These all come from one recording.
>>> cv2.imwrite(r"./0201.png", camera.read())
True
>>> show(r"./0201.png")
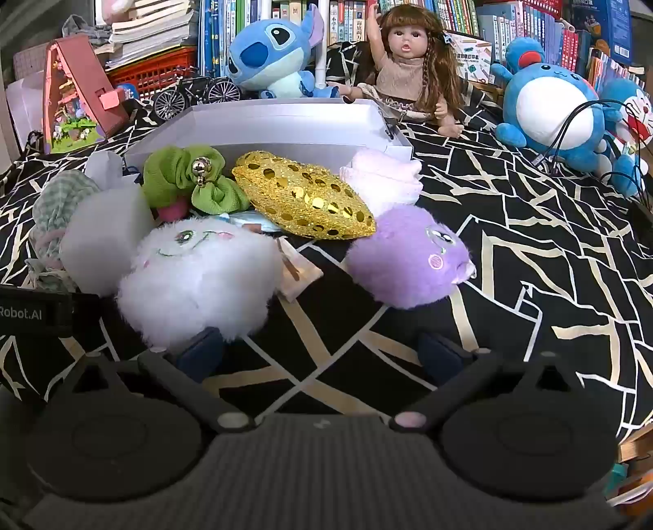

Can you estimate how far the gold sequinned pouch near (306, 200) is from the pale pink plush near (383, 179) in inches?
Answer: 3.2
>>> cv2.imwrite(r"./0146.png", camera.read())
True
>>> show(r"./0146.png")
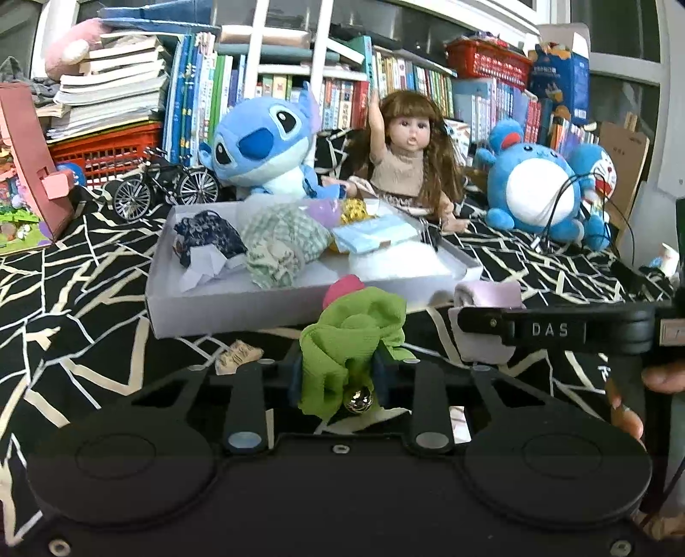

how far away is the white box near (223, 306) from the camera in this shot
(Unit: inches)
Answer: 8.2
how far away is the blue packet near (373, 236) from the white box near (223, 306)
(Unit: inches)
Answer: 5.6
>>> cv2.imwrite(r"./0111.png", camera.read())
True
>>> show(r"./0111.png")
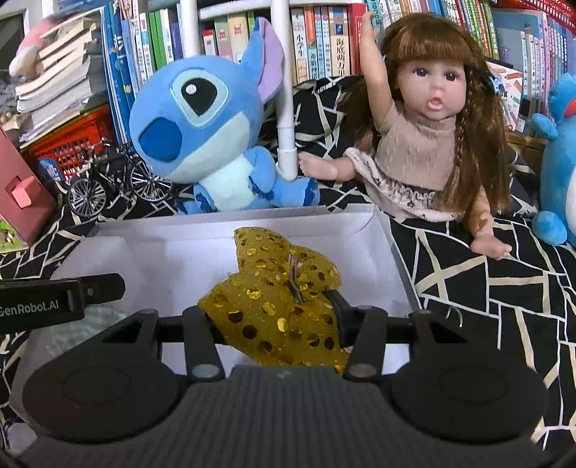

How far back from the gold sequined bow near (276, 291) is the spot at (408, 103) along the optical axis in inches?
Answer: 3.8
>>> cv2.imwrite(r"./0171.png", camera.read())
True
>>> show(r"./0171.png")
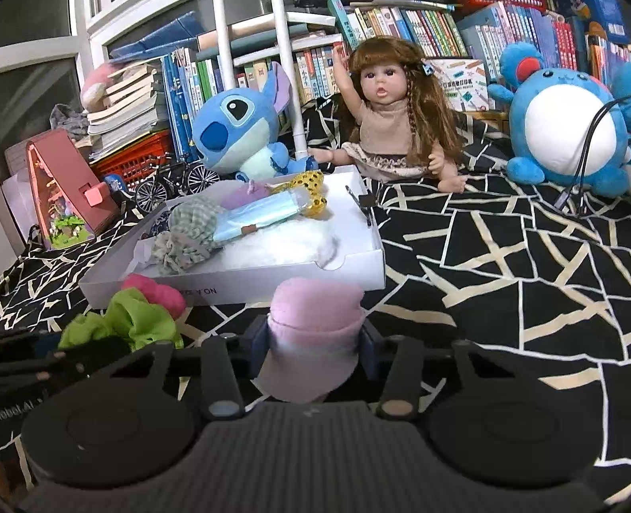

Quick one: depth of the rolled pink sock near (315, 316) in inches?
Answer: 4.7
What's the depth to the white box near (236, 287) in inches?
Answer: 8.7
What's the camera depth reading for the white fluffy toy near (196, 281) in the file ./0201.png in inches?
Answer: 5.3
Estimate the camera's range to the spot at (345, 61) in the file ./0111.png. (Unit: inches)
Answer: 11.3
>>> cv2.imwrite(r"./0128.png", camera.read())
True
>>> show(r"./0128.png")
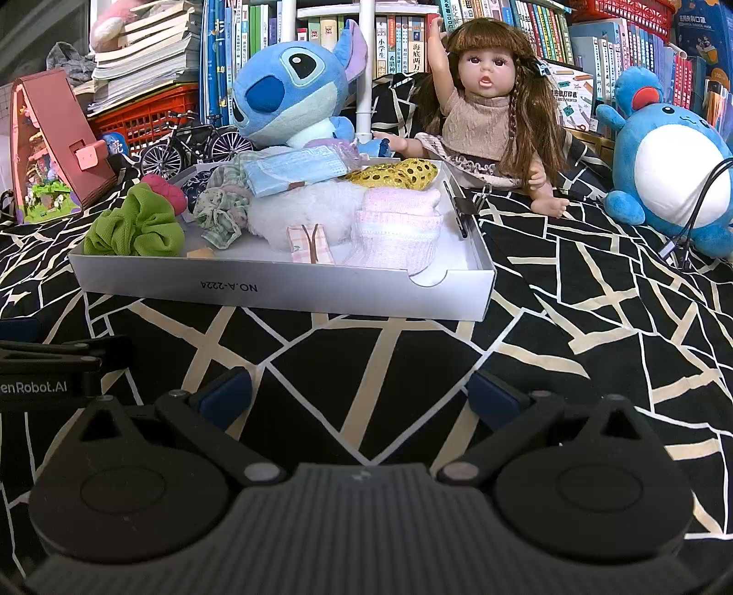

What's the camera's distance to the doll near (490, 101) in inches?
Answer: 12.7
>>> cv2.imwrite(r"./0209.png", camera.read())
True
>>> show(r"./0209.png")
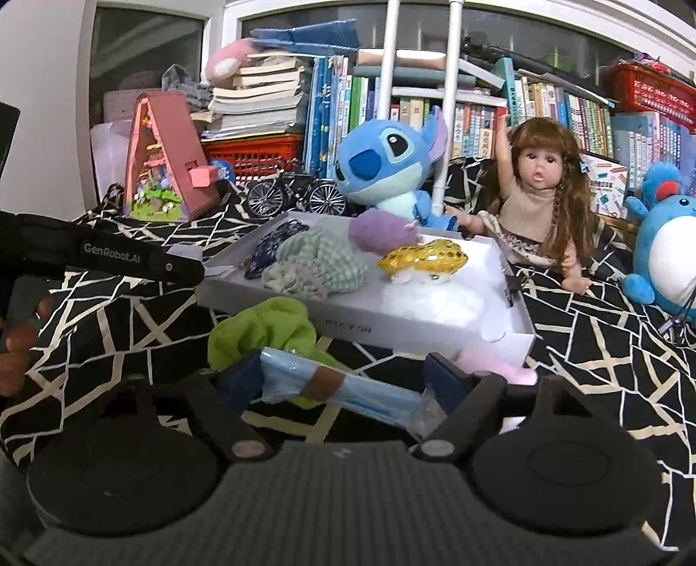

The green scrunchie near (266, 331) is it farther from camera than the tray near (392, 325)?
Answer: no
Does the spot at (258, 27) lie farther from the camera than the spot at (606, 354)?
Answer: yes
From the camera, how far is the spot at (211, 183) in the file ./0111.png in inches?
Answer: 9.8
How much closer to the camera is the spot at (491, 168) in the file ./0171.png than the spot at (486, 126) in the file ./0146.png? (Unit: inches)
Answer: 9.0
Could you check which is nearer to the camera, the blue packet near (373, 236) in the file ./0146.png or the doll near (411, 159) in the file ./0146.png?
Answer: blue packet
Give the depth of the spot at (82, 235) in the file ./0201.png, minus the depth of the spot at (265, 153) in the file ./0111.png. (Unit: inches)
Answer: -4.2
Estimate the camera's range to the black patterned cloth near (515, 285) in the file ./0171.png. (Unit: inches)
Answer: 7.5
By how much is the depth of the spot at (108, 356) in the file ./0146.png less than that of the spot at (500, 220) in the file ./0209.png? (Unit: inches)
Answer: 10.7
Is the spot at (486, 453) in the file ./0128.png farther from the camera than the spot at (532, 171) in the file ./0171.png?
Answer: no
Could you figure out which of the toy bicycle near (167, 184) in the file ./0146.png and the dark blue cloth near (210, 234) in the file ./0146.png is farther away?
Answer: toy bicycle
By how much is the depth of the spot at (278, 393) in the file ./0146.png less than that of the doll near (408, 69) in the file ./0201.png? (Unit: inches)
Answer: 12.9
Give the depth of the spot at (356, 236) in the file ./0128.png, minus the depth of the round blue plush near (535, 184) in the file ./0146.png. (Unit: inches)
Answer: -10.8
